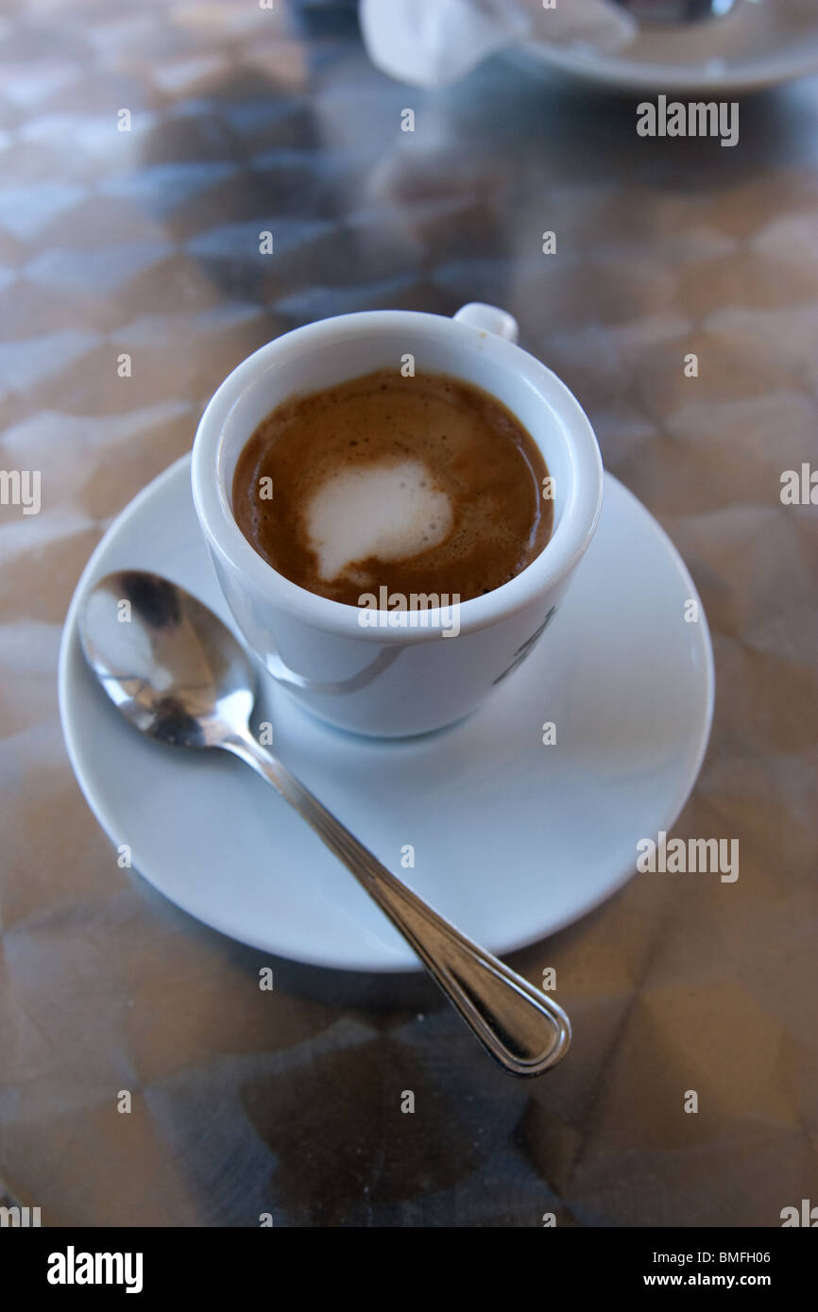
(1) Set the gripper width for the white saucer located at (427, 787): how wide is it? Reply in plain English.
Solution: I'd put it at 10.5 cm.
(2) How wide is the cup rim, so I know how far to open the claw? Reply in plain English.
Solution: Close to 6.4 cm.
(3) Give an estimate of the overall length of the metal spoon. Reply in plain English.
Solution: 11.5 cm.
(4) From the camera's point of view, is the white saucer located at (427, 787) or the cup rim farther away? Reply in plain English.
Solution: the white saucer
